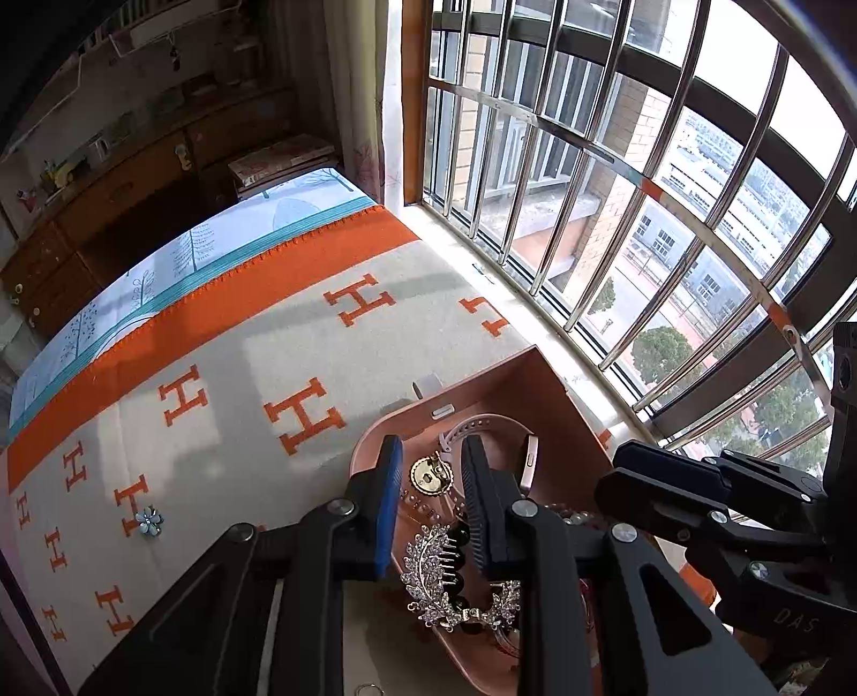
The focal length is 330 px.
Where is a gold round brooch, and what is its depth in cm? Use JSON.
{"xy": [429, 474], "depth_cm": 18.3}
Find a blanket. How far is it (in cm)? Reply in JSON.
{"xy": [241, 375], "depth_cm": 22.9}
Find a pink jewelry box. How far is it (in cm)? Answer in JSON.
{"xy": [557, 396], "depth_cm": 18.6}
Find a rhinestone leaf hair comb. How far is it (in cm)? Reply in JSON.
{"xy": [431, 568], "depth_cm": 13.5}
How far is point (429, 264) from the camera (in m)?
0.29
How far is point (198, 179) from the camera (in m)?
0.69
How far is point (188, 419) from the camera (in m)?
0.21
